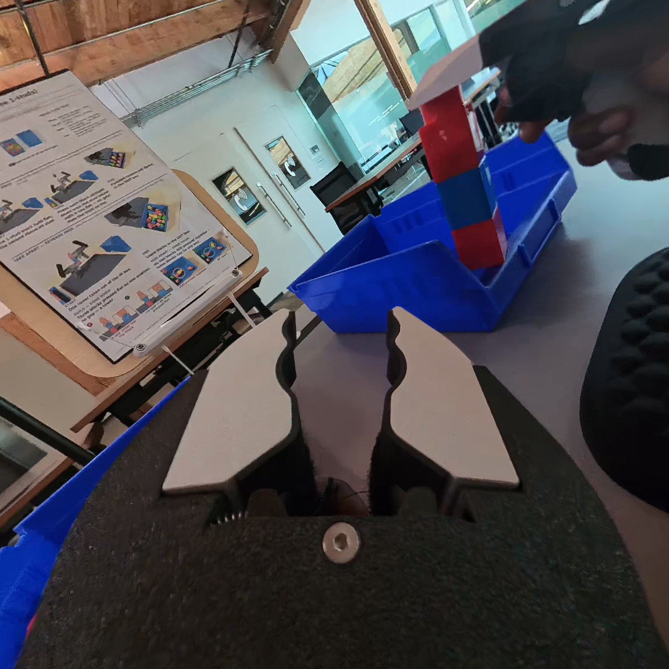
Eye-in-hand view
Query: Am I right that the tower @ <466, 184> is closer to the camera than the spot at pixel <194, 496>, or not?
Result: no
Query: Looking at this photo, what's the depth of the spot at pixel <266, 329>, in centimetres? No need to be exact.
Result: Around 11 cm.
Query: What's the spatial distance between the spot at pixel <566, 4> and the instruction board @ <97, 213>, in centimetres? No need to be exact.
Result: Approximately 61 cm.
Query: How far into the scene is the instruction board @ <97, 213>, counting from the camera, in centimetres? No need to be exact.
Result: It's 49 cm away.
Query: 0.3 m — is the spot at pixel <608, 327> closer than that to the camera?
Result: yes
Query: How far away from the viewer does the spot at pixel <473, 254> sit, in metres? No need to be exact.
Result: Approximately 0.25 m.
